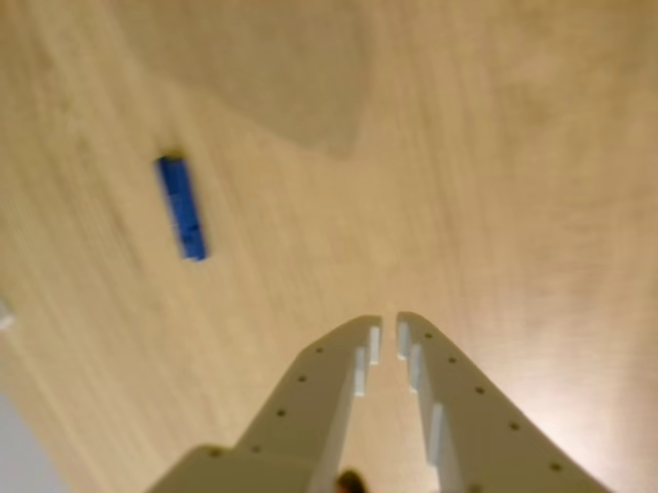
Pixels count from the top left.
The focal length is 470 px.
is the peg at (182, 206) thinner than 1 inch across yes
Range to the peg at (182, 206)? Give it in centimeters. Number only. 19.8
